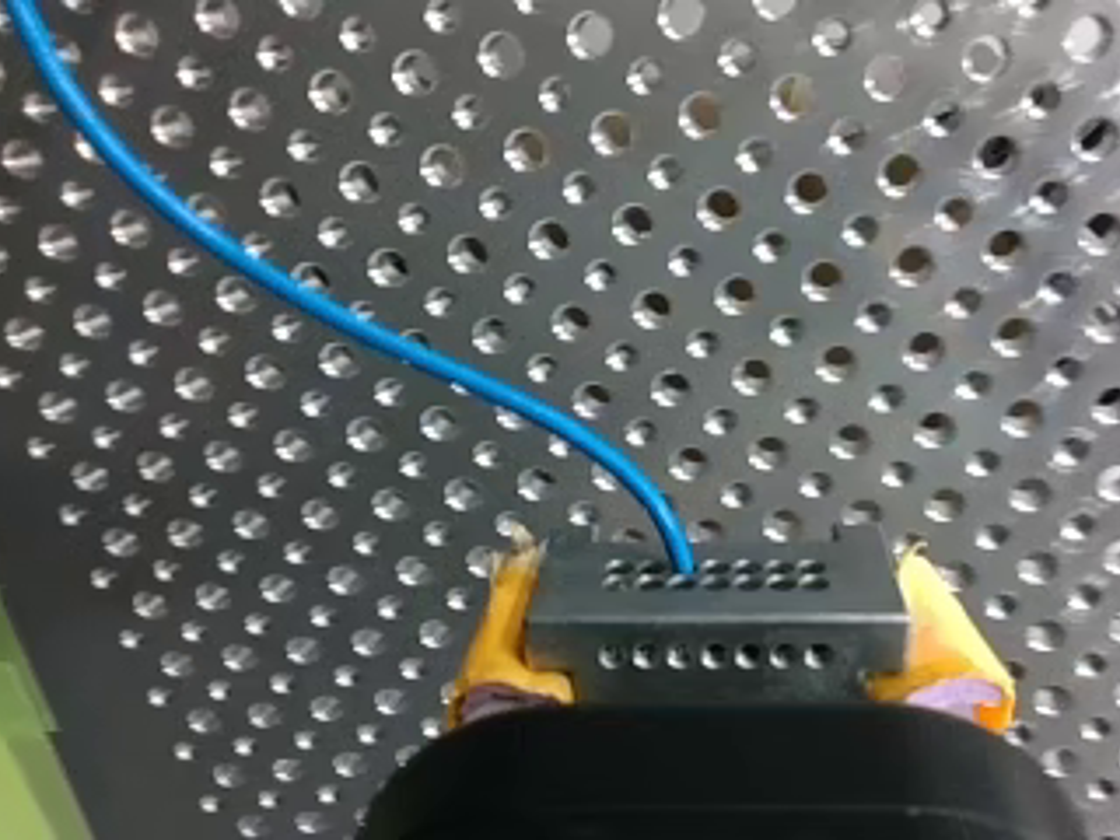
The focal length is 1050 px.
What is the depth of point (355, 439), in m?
0.27
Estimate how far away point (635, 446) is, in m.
0.26
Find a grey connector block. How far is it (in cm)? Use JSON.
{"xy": [771, 628], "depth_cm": 11.2}
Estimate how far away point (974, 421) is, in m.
0.25
